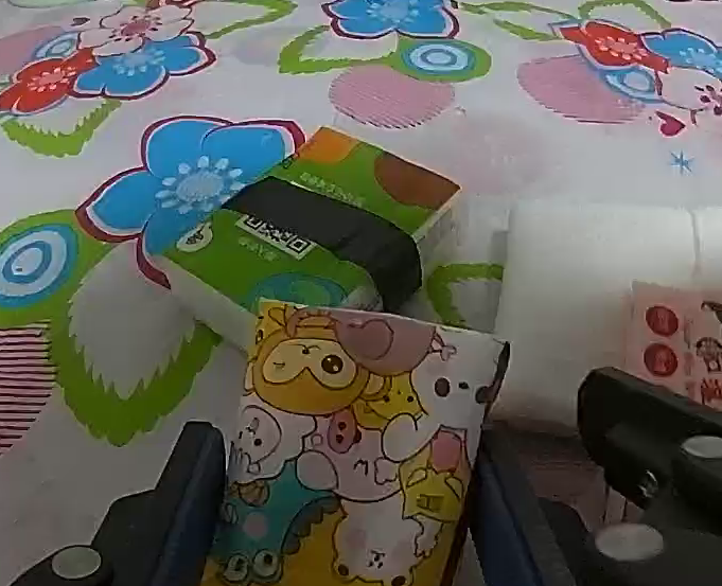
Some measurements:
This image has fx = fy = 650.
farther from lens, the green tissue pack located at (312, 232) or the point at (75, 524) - the green tissue pack located at (312, 232)
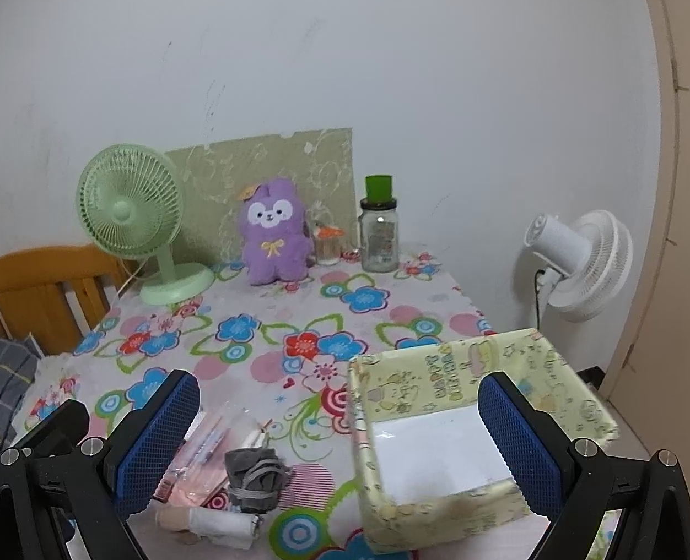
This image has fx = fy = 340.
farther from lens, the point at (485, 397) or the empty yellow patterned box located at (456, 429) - the empty yellow patterned box located at (456, 429)
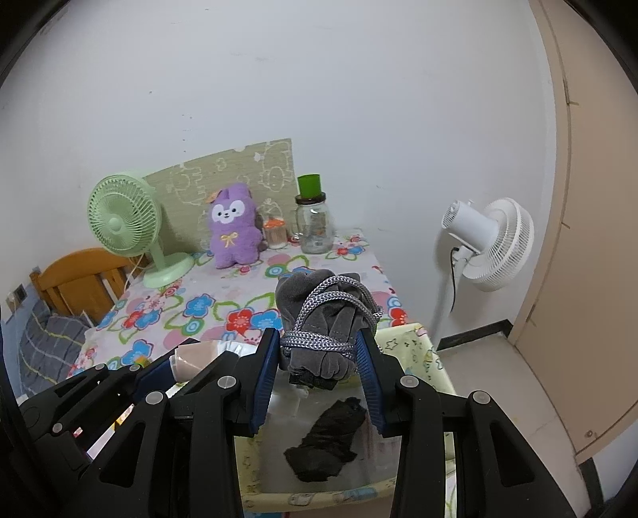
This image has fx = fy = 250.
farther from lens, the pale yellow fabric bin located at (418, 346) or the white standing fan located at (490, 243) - the white standing fan
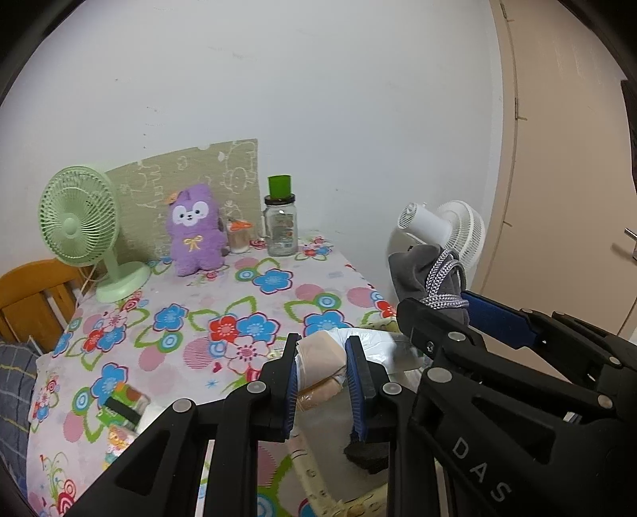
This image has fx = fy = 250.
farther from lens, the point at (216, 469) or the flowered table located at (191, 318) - the flowered table located at (191, 318)
